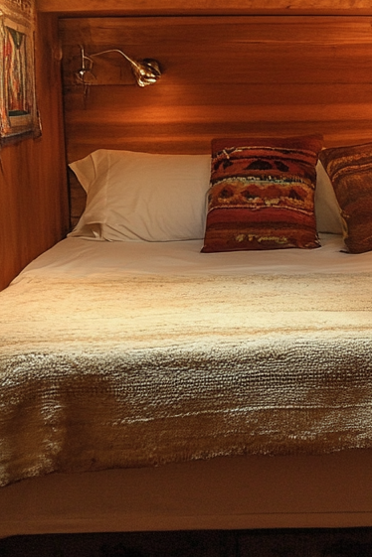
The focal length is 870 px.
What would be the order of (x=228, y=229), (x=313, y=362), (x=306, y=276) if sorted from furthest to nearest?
(x=228, y=229) → (x=306, y=276) → (x=313, y=362)

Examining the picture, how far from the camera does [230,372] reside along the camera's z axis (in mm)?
2132

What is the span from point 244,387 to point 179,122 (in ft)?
7.01

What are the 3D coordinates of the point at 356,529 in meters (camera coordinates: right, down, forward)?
(0.46, 0.68, 2.33)

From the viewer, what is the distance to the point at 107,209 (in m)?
3.69

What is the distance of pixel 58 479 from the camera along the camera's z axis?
88.6 inches

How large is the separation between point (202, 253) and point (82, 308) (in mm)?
912

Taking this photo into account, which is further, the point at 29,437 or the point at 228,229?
the point at 228,229

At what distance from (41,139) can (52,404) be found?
69.3 inches

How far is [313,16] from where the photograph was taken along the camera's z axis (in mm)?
3875

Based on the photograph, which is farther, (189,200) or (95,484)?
(189,200)

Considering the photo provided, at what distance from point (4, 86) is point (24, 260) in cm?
68

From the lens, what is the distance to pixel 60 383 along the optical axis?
215cm

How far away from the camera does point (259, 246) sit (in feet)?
11.0

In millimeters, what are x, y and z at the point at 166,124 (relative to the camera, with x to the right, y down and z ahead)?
(-87, -717, 4021)

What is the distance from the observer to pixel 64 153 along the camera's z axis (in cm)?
404

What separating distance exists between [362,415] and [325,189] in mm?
1701

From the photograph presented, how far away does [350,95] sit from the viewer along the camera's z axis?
393cm

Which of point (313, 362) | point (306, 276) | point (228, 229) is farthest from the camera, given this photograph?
point (228, 229)

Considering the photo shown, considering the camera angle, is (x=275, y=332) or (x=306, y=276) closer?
(x=275, y=332)

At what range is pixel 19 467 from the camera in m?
2.16

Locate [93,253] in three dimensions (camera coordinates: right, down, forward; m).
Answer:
(-0.35, -0.10, 3.38)

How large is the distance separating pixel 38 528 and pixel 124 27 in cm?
244
